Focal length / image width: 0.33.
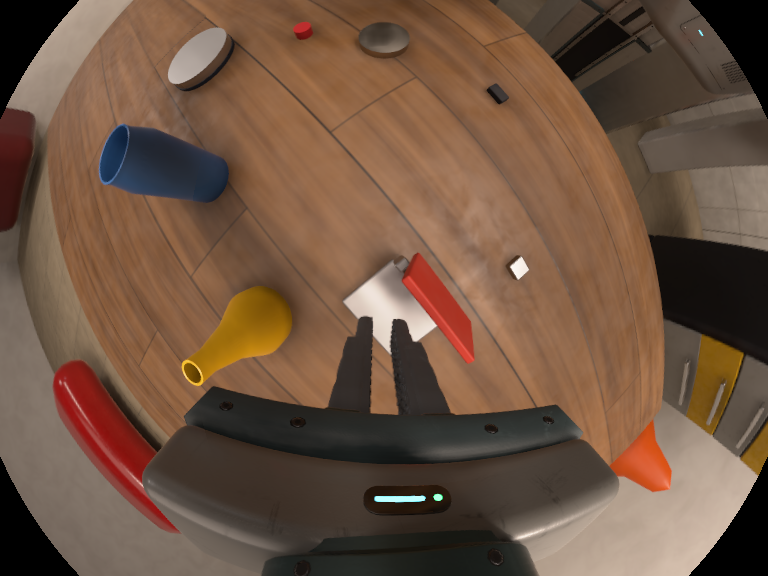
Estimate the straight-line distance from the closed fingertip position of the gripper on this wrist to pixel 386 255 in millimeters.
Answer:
118

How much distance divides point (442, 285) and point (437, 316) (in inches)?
2.19

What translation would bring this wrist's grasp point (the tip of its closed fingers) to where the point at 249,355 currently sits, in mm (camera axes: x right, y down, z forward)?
(-142, 37, 33)

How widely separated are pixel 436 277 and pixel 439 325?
0.193 ft

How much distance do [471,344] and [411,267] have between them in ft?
0.28

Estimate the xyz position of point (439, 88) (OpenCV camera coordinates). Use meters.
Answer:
(0.073, -0.261, 0.253)

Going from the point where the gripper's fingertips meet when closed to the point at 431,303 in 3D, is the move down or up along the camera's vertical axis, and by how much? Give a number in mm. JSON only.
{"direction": "up", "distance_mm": 24}

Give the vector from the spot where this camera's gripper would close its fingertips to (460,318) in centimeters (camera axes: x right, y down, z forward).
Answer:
(7.2, -0.8, 1.7)

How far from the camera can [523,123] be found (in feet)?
0.86

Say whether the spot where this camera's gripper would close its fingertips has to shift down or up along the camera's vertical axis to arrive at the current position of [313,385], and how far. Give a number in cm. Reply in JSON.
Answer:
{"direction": "down", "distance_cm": 10.2}

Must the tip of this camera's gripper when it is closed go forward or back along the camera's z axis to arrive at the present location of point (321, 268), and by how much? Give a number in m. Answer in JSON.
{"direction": "forward", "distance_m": 0.092}

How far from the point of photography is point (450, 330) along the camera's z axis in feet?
0.61

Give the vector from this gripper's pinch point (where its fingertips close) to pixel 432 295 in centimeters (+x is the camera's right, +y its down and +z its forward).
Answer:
(4.0, -3.0, -1.1)

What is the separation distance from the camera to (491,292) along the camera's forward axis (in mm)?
309

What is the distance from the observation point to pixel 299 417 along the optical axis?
0.213 feet

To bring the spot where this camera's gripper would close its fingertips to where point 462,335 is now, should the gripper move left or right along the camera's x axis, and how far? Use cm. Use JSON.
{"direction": "right", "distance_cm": 6.7}

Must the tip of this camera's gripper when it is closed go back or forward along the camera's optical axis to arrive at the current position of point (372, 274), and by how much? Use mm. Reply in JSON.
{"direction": "forward", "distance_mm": 95}

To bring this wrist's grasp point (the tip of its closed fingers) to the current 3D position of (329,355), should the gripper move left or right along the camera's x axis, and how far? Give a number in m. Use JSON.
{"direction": "left", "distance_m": 0.070}

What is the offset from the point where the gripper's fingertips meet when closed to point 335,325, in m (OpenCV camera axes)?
(-0.059, 0.012, 0.107)

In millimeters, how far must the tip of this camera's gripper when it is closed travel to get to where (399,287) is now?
96
